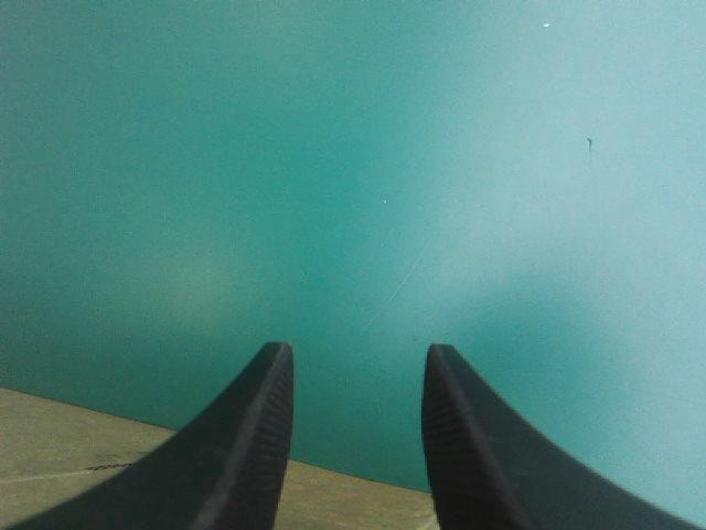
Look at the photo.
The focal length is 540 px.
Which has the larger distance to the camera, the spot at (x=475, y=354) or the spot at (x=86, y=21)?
spot at (x=86, y=21)
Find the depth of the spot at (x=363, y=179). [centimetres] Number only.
27.7
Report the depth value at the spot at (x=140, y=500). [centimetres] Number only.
6.4
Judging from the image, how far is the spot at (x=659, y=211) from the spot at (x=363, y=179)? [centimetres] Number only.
13.4
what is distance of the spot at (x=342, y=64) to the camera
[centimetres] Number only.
28.5
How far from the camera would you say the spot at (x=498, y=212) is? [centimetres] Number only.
25.6
